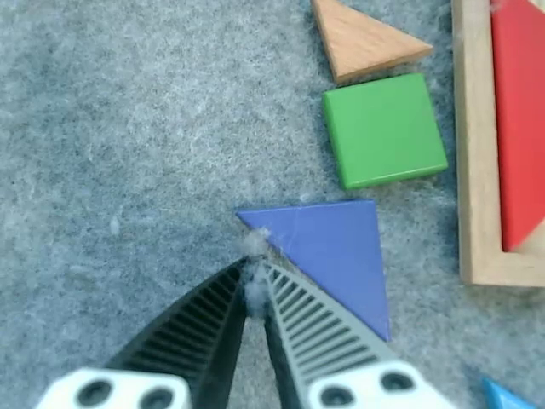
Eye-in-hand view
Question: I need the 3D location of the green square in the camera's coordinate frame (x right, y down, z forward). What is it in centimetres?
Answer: (3.8, -2.3, 12.9)

